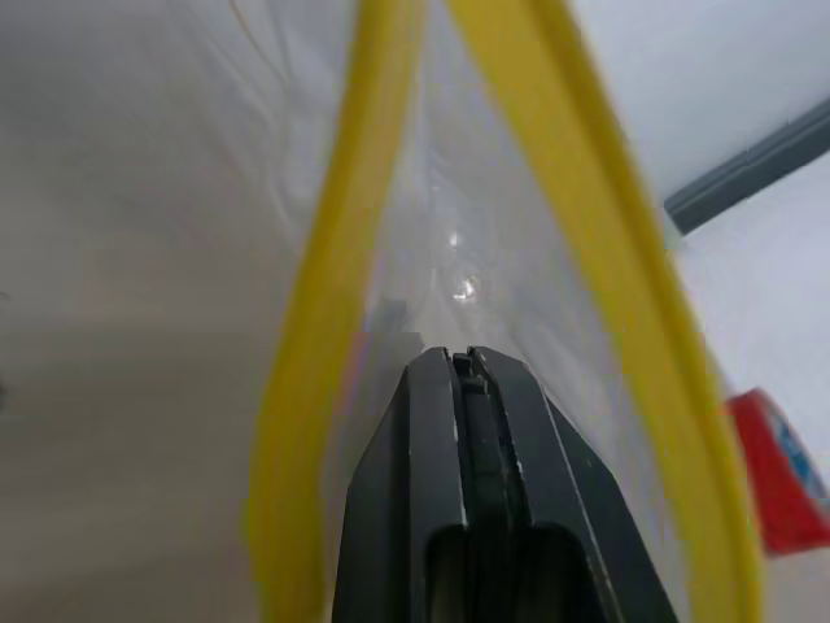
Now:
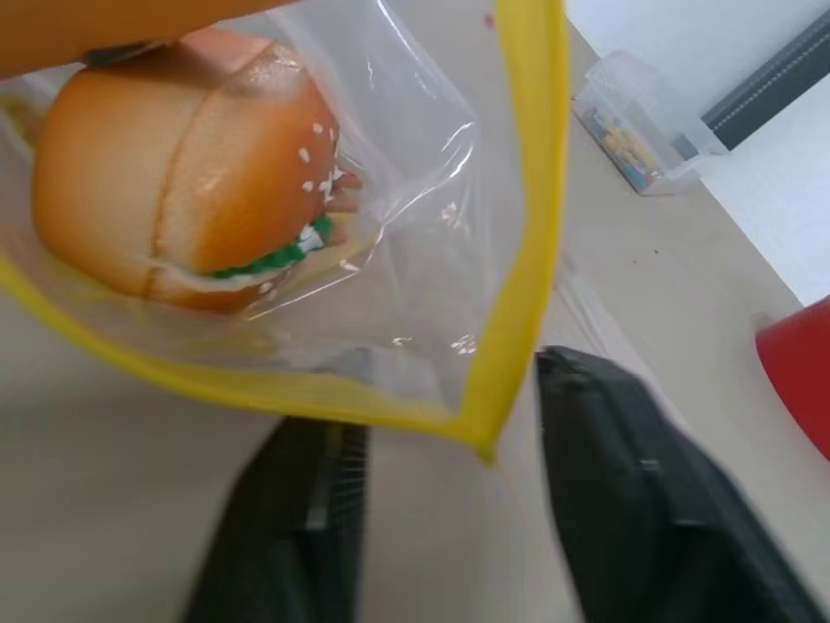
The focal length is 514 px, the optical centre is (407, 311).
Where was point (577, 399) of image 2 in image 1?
on the gripper
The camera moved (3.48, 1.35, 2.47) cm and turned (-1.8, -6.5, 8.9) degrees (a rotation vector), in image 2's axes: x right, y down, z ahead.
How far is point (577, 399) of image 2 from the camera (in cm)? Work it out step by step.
Same point in image 1: it moves with the camera, so can't triangulate
Depth ~ 7.5 cm
